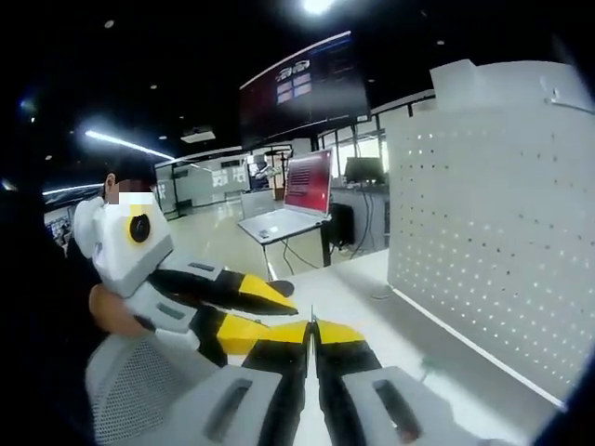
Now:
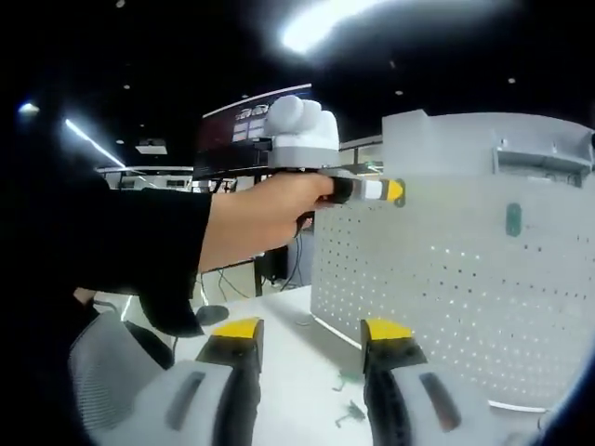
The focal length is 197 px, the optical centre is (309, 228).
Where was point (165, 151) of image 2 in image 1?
[212, 136]
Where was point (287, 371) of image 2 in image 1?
hidden
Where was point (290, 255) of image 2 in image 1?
[357, 216]
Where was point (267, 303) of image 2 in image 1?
[337, 273]
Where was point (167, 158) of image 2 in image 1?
[217, 141]
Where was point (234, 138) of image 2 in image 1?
[279, 100]
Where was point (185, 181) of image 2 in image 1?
[240, 160]
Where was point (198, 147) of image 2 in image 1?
[242, 120]
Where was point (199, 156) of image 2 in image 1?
[245, 129]
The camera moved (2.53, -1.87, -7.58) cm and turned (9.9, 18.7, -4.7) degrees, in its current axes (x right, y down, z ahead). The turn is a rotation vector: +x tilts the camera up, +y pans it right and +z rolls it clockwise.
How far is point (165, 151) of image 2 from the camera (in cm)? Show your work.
Same point in image 1: (212, 136)
Lens distortion: too large to triangulate
Depth by eye ≈ 373.6 cm
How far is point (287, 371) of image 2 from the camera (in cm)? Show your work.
Same point in image 1: hidden, so can't triangulate
Depth by eye ≈ 30.3 cm
